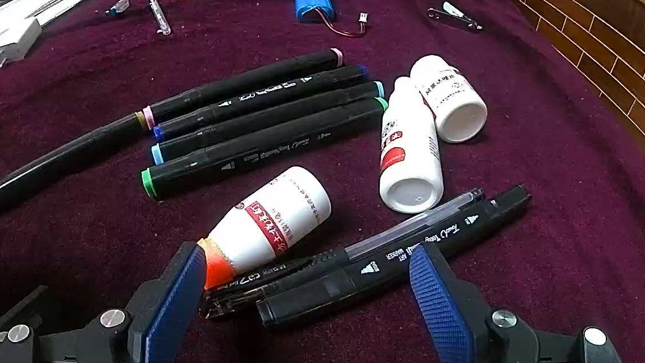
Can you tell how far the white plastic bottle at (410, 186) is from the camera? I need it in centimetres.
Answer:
approximately 14.8 centimetres
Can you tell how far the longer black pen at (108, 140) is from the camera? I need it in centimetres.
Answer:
approximately 18.7 centimetres
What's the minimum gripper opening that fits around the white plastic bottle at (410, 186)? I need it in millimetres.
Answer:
approximately 27 millimetres
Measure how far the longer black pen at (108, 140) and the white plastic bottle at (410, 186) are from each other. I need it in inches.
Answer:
approximately 6.7 inches
